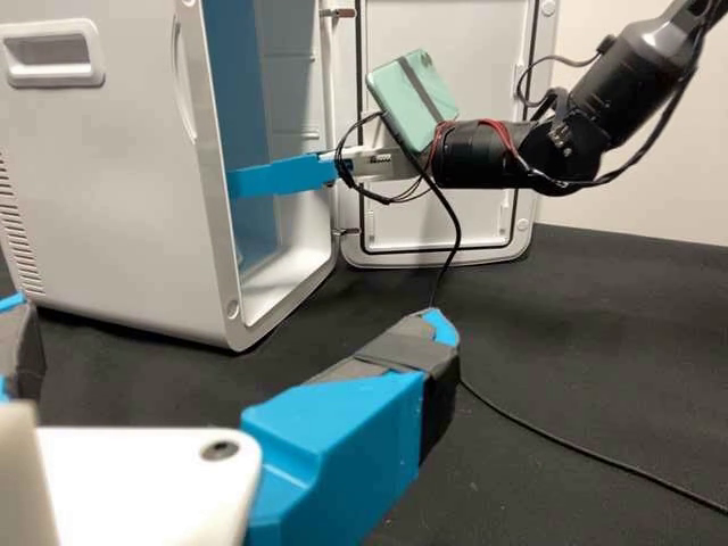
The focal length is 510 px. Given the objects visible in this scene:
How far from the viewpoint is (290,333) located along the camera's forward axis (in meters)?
0.534

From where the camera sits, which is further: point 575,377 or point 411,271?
point 411,271

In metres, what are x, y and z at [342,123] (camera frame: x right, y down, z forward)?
(-0.022, -0.180, 0.605)

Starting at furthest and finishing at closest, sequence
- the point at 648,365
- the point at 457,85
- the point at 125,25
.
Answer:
the point at 457,85 > the point at 648,365 > the point at 125,25

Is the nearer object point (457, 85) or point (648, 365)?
point (648, 365)

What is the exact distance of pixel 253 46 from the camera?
582mm

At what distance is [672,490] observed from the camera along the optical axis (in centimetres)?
33.9

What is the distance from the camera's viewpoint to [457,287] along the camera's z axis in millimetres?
628

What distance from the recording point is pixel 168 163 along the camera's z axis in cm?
41.5

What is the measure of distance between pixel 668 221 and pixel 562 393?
448 mm

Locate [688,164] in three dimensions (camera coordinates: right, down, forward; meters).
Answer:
(0.448, -0.151, 0.708)

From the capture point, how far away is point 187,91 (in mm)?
387

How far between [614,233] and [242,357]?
0.591 meters

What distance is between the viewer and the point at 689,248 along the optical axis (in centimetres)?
71.9

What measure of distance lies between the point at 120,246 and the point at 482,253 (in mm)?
441

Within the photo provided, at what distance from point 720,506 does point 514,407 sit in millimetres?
143

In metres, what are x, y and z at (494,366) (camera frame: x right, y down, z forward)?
(0.122, 0.085, 0.471)

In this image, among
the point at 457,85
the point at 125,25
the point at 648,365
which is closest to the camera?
the point at 125,25

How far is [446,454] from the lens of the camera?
37.3 centimetres

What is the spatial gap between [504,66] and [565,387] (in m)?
0.375

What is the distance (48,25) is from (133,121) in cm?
9.7

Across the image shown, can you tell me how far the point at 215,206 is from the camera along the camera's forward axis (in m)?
0.425
